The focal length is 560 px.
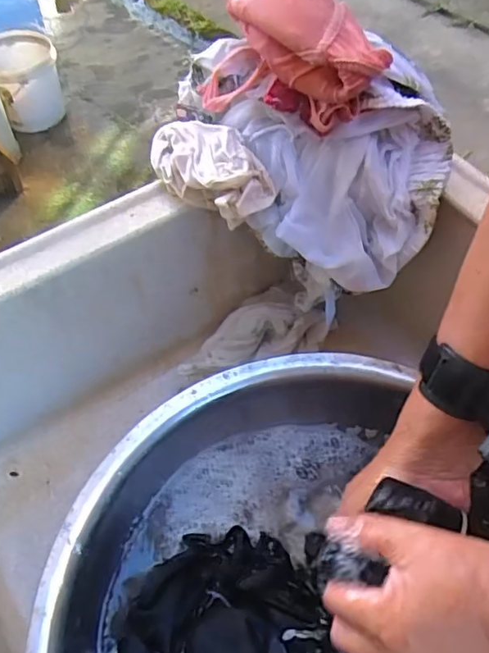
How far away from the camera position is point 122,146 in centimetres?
168.1

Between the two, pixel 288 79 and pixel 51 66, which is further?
pixel 51 66

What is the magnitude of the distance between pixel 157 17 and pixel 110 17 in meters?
0.289

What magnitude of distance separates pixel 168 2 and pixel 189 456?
225.2 cm

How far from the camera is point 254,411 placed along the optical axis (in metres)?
0.517

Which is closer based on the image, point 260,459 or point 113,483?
point 113,483

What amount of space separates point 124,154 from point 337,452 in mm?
1363

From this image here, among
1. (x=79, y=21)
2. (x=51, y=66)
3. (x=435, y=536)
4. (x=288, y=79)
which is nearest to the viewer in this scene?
(x=435, y=536)

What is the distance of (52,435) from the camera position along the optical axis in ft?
1.791

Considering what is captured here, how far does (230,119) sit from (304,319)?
0.209 metres

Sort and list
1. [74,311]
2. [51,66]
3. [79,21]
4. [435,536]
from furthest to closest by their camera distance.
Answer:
[79,21] > [51,66] > [74,311] > [435,536]

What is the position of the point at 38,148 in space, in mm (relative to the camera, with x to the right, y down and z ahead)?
(-618, -535, 1673)

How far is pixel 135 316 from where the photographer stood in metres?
0.526

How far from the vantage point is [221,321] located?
59.2 cm

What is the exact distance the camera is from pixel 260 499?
0.499 metres

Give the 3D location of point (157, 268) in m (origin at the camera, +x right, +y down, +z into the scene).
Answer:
(-0.077, -0.051, 0.496)

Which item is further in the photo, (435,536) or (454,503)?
(454,503)

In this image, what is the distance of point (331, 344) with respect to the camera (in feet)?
2.019

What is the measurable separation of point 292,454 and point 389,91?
320mm

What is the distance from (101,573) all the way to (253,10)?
1.471 ft

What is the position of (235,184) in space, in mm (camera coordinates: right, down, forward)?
(-7, -107, 422)

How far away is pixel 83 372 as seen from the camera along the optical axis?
536mm

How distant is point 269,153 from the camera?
0.449 meters
